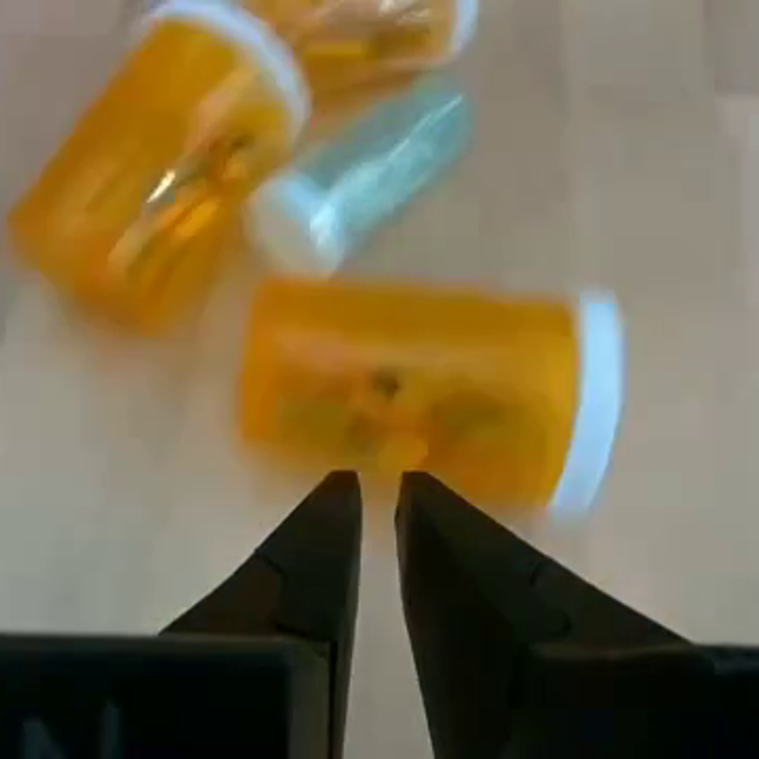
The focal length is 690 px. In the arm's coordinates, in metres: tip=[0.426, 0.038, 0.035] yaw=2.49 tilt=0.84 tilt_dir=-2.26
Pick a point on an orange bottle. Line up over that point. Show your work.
Orange bottle: pixel (452, 382)
Spot straight below the gripper: (357, 564)
Gap right in the picture ≈ 0.015 m
Gap up in the picture ≈ 0.025 m
Picture right, in the arm's axes = (cos(yaw), sin(yaw)) = (cos(2.49), sin(2.49)) = (-0.795, 0.606)
Picture up, in the arm's axes = (-sin(yaw), cos(yaw)) = (-0.606, -0.795)
Move = gap right · picture right + gap up · picture up = 0.015 · (-0.795, 0.606) + 0.025 · (-0.606, -0.795) = (-0.027, -0.011) m
New position = tip + move = (0.426, 0.038) + (-0.027, -0.011) = (0.399, 0.027) m
Distance to move = √((-0.027)² + (-0.011)²) = 0.029 m
Lined up already (within 0.02 m)? 0.029 ≥ 0.02, so no
